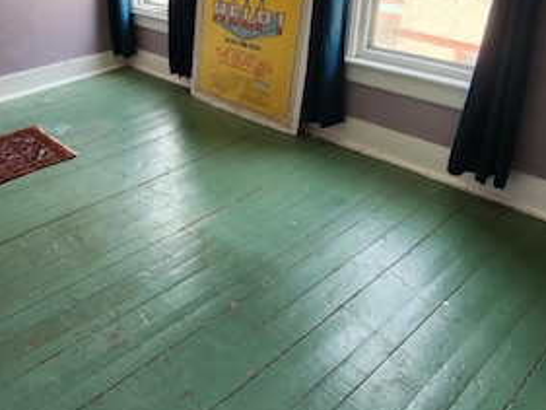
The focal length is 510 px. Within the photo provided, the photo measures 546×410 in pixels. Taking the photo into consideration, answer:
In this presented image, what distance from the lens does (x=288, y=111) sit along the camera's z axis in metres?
3.31

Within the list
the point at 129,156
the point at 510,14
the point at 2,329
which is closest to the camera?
the point at 2,329

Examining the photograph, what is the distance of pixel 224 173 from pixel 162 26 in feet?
6.05

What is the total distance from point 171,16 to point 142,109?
30.1 inches

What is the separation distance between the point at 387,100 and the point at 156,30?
209 cm

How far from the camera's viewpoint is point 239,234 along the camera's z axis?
7.96 ft

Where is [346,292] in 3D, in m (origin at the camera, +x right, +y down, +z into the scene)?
(0.25, 0.31, 2.18)

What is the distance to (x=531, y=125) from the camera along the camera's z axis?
2.65 m

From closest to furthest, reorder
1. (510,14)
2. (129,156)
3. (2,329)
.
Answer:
(2,329)
(510,14)
(129,156)

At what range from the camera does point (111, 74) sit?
4.22 metres

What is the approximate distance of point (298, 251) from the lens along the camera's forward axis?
7.76 ft

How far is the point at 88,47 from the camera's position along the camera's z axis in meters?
4.12

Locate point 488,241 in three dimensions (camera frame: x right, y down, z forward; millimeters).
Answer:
(884, 123, 2567)

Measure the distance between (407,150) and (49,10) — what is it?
287cm

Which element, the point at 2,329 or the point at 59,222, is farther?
the point at 59,222

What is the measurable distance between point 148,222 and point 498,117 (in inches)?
65.2

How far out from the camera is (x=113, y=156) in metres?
2.96

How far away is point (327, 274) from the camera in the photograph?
7.39 feet

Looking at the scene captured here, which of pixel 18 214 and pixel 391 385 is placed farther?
pixel 18 214

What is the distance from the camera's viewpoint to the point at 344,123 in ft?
10.7

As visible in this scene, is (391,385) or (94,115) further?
(94,115)

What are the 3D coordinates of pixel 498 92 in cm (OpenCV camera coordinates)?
(96, -53, 251)

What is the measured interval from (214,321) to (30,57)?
2.94 m
